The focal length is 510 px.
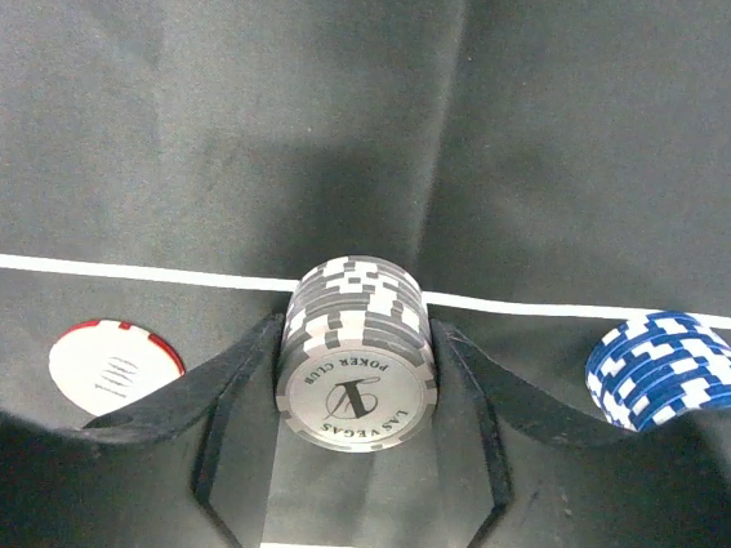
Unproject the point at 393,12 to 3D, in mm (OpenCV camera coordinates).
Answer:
(6, -55, 106)

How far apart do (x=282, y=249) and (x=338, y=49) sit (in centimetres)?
5.3

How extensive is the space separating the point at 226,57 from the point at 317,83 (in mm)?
21

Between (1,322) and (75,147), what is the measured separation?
0.07 meters

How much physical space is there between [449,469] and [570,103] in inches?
3.46

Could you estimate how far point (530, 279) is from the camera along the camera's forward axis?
14.2 centimetres

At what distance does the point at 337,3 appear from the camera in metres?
0.10

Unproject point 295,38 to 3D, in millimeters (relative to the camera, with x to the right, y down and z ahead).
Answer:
(-15, -51, 108)

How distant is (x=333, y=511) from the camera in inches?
7.90

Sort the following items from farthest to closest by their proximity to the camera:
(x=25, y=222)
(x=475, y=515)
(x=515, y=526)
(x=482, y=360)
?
1. (x=25, y=222)
2. (x=482, y=360)
3. (x=475, y=515)
4. (x=515, y=526)

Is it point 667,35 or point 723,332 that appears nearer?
point 667,35

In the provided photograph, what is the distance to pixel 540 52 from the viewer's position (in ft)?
0.36

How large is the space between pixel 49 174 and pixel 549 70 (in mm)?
122

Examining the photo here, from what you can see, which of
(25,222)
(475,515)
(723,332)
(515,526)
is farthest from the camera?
(723,332)

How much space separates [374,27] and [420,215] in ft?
0.15

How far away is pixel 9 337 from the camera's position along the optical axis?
0.15m

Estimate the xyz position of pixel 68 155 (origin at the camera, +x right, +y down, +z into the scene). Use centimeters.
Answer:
(-7.2, -2.9, 12.2)

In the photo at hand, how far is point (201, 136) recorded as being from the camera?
0.12 meters

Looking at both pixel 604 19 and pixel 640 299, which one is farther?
pixel 640 299

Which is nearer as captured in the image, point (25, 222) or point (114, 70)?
point (114, 70)

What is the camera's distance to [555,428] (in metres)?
0.07

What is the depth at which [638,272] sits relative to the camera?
0.14 m

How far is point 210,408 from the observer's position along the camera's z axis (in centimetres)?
8.1
